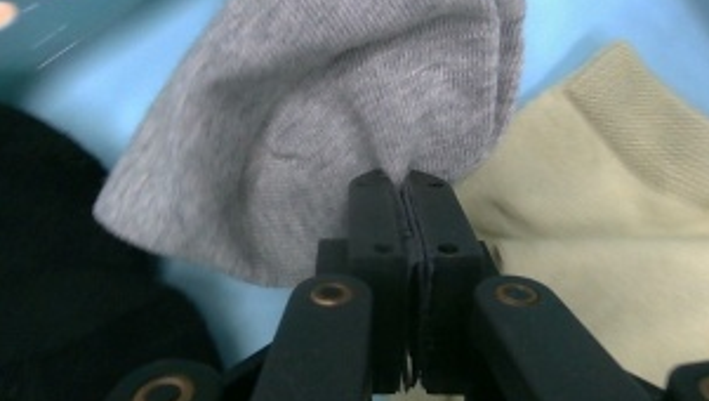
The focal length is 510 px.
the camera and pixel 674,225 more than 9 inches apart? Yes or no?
no

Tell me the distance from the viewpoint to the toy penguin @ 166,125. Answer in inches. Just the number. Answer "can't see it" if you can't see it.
can't see it

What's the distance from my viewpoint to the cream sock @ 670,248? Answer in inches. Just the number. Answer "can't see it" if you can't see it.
4.3

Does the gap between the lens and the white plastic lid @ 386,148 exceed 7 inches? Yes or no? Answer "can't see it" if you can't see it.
can't see it

